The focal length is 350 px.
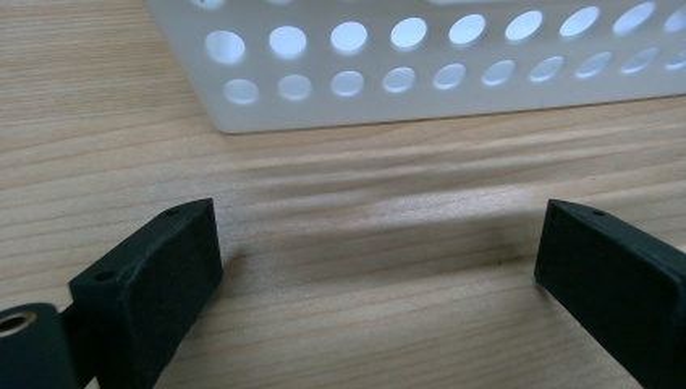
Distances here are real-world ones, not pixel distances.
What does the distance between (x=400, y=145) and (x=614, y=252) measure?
0.221 ft

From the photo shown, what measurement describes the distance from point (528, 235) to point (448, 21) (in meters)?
0.065

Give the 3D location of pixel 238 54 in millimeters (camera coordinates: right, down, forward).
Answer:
(-26, -35, 87)

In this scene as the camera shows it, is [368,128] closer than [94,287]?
No

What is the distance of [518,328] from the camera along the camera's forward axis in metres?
0.093

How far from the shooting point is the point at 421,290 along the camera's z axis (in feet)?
0.317

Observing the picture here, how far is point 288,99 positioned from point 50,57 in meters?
0.106

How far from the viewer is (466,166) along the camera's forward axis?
11.6cm

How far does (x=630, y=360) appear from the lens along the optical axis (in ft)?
0.218

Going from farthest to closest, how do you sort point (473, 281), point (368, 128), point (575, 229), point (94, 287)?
point (368, 128) → point (473, 281) → point (575, 229) → point (94, 287)

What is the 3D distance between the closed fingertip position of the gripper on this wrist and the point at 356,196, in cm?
0.9

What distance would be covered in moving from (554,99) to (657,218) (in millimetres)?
48

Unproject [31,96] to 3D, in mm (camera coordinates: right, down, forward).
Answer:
(-113, -36, 127)

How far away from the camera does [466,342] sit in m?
0.091

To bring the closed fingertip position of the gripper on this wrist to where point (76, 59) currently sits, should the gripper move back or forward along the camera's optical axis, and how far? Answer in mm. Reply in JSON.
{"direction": "forward", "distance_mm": 22}

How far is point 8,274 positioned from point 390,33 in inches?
4.81

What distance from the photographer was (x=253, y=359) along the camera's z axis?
0.089 m

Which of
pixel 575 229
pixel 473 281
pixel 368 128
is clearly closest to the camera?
pixel 575 229

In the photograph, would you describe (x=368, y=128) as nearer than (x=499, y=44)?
No

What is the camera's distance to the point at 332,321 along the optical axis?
0.093 metres

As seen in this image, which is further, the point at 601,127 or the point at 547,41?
the point at 601,127

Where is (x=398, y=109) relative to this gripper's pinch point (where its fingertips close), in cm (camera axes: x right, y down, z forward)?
(0.8, -3.5, 0.1)

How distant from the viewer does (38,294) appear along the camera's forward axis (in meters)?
0.095

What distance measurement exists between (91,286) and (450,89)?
0.333 ft

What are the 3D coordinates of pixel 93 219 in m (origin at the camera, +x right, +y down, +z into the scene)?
(-0.076, 0.007, 0.105)

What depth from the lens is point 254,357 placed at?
0.291ft

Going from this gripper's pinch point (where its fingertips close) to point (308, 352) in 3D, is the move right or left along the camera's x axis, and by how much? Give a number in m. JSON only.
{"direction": "left", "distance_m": 0.019}
